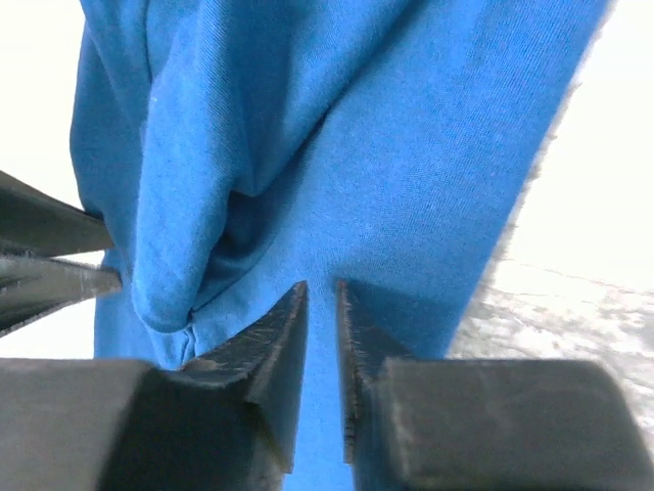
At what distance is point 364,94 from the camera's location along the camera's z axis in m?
0.13

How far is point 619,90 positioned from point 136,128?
0.654 ft

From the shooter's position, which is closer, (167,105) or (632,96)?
(632,96)

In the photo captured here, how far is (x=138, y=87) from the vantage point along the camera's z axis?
18.6 cm

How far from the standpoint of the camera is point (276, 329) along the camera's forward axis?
98 millimetres

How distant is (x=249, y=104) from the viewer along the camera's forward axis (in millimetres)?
133

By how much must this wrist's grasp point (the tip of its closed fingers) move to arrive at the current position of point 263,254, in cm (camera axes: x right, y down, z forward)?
(-2.6, -1.4, 2.3)

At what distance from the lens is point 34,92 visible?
0.27m

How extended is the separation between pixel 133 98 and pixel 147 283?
9.0cm

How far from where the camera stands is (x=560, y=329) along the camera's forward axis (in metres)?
0.12

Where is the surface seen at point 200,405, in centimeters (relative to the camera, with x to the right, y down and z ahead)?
(-1.5, 1.8, 4.5)

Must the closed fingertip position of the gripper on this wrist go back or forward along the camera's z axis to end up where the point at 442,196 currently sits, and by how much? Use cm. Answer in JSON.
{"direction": "back", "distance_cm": 2.3}

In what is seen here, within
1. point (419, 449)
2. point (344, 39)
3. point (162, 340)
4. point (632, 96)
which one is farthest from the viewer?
point (162, 340)

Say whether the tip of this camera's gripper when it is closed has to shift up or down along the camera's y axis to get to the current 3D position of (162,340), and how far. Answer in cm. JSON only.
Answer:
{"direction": "down", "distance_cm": 3.4}

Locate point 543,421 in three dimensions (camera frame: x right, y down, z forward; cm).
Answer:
(1.6, 1.4, 3.1)

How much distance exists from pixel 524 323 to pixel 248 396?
99 mm

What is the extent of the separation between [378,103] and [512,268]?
6.8 cm

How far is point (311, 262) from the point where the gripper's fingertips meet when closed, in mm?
15

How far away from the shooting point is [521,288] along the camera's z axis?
12.3cm

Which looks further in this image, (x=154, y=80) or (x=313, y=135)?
(x=154, y=80)

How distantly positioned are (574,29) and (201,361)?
118 mm

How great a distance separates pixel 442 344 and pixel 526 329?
0.03 metres

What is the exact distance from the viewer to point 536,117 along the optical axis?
4.32 inches

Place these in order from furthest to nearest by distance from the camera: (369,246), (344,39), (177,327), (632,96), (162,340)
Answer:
(162,340)
(177,327)
(369,246)
(344,39)
(632,96)

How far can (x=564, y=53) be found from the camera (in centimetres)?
10.3

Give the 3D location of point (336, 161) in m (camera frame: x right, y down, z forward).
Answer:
(0.001, -0.029, 0.143)

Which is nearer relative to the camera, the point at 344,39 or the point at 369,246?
the point at 344,39
